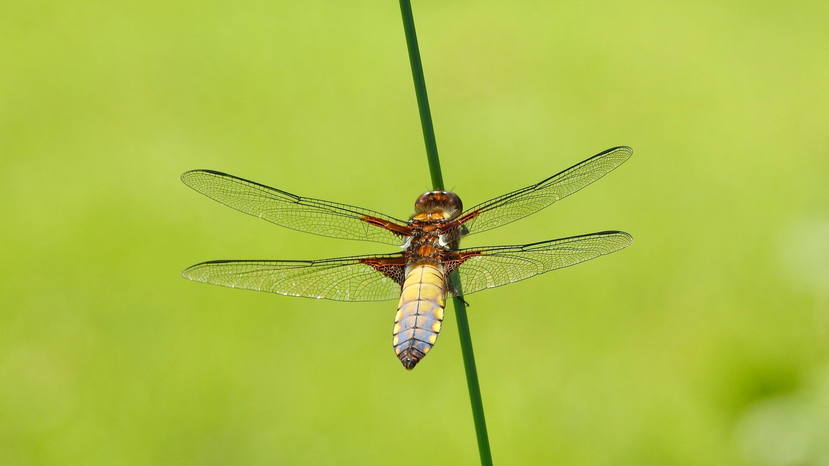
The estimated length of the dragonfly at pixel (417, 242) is 7 centimeters.
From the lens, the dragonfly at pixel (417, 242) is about 13 centimeters away.
